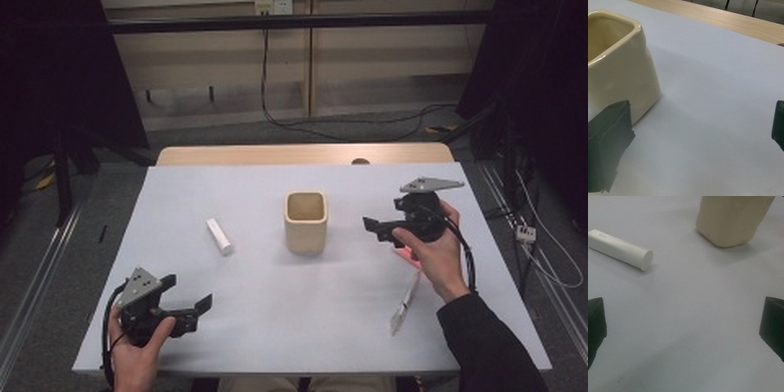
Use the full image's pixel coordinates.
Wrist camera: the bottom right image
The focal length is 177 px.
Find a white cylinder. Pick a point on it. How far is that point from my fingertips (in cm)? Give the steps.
Where the fingertips would meet: pixel (681, 304), depth: about 11.2 cm
White cylinder: pixel (618, 249), depth: about 21.0 cm
Ahead = object depth - fingertip depth = 21.0 - 11.2 = 9.8 cm
Right of the fingertips: about -6.6 cm
Down from the fingertips: about -5.9 cm
Total distance = sqrt(ahead^2 + right^2 + down^2) = sqrt(9.8^2 + (-6.6)^2 + (-5.9)^2) = 13.2 cm
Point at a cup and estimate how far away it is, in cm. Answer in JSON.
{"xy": [733, 218], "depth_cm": 23.8}
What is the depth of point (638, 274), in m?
0.21
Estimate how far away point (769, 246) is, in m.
0.31
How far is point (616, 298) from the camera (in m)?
0.18
